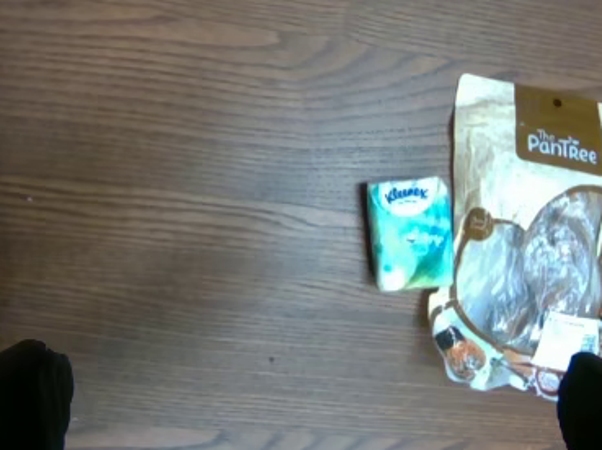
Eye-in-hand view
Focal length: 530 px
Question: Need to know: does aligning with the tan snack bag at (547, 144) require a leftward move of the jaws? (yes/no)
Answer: No.

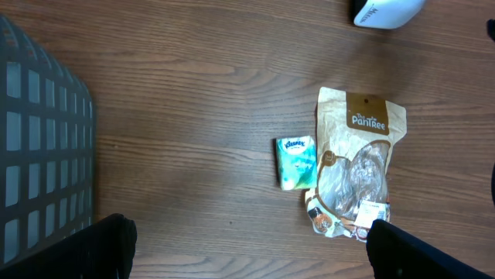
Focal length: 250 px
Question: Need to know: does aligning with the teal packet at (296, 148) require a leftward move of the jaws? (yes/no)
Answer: No.

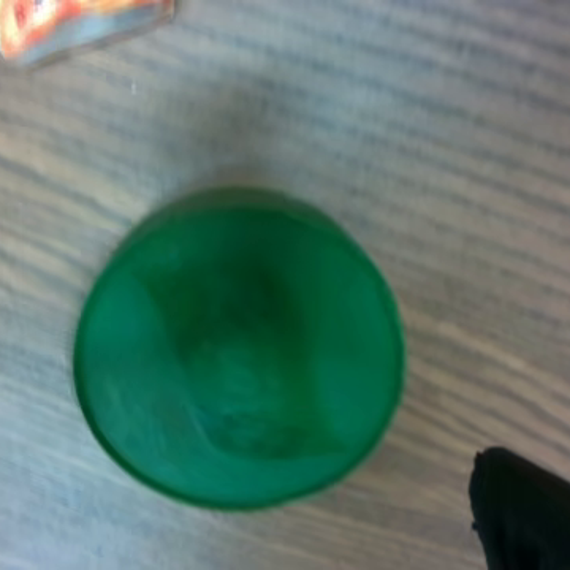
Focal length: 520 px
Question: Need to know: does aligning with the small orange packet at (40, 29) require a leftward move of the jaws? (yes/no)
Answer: Yes.

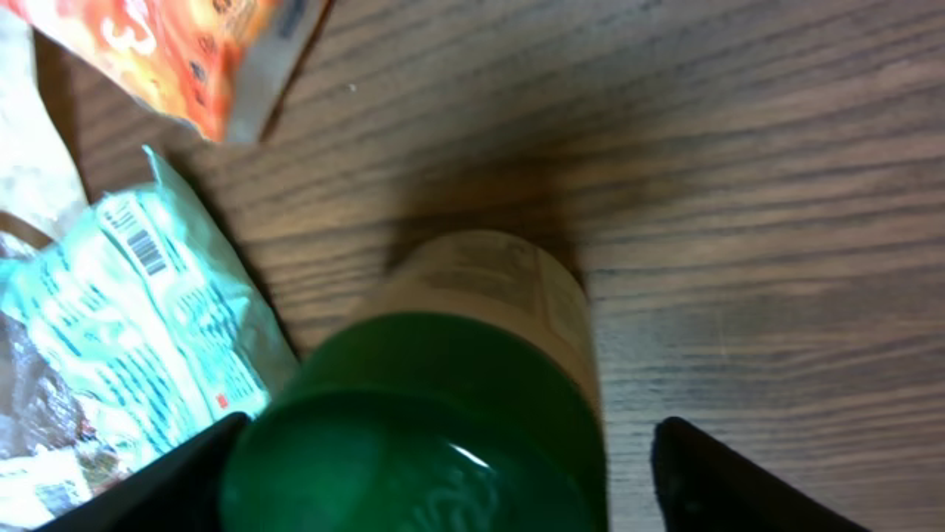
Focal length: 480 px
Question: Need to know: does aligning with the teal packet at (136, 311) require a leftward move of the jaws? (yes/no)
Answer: Yes.

